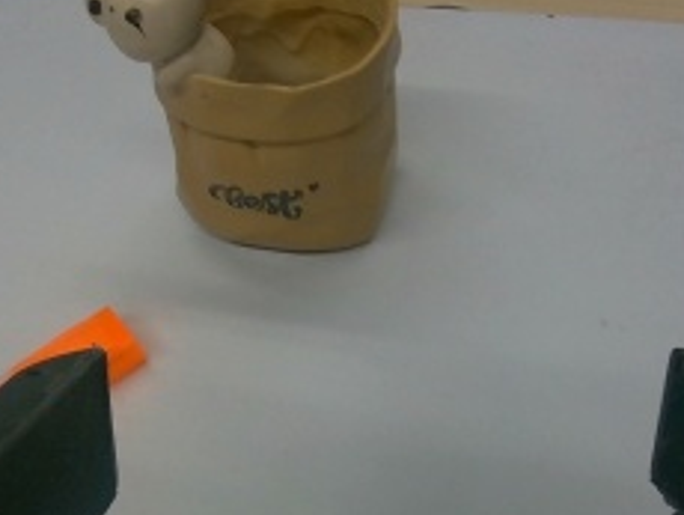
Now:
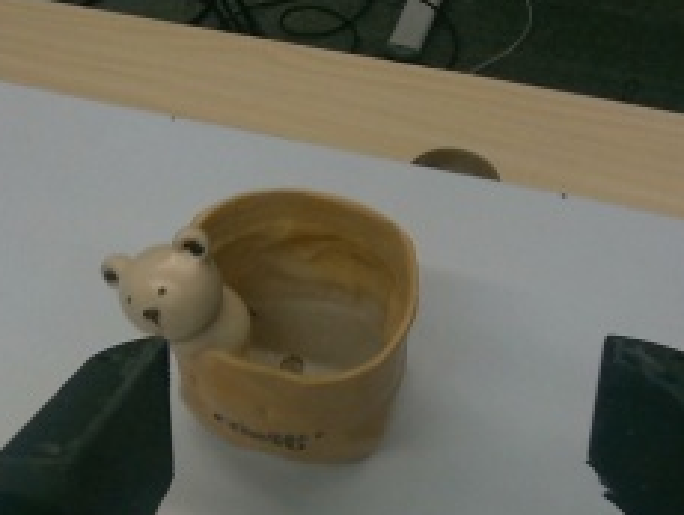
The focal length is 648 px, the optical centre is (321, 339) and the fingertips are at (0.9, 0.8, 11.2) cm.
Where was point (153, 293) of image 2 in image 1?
out of view
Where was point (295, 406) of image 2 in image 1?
[286, 131]
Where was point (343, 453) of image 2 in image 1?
[341, 235]
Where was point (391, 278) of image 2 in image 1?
[372, 29]
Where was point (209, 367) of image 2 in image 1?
[196, 96]
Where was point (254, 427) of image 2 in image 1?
[248, 189]
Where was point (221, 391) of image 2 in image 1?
[212, 138]
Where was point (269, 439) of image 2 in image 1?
[264, 205]
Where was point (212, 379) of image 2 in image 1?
[202, 117]
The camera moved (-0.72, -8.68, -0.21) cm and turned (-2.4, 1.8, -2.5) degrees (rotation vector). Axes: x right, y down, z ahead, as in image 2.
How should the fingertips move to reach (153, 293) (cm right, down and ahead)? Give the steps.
In image 1: out of view, so can't triangulate
Depth ≈ 16.2 cm
Right of the camera = (x - centre x) * depth / focal length = (153 - 321) * 16.2 / 648 = -4.2 cm
Down from the camera = (y - centre y) * depth / focal length = (293 - 339) * 16.2 / 648 = -1.1 cm
From the fingertips = (right, down, depth) - fingertips = (-4.2, -1.1, 16.2) - (0.9, 0.8, 11.2) = (-5.1, -1.9, 5.0) cm
Between the fingers? no
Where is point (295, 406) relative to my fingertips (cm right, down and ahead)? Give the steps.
In image 1: (286, 131)
Lens distortion: small
Corrected for the turn = (286, 131) rotated by (2.4, -1.8, 2.5) degrees = (275, 98)
Parallax in y = 98 - 406 = -308 px
Pixels from centre = 98 - 339 = -241 px
Depth = (focal length * move down - pixels from centre * move ahead) / parallax = (648 * (-8.68) - (-241) * (-0.21)) / (-308) = (-5624.64 - 50.61) / (-308) = -5675.25 / (-308) = 18.4 cm
Right of the camera = (x - centre x) * depth / focal length = (295 - 321) * 18.4 / 648 = -0.7 cm
Down from the camera = (y - centre y) * depth / focal length = (406 - 339) * 18.4 / 648 = 1.9 cm
From the fingertips = (right, down, depth) - fingertips = (-0.7, 1.9, 18.4) - (0.9, 0.8, 11.2) = (-1.6, 1.1, 7.2) cm
Between the fingers? no
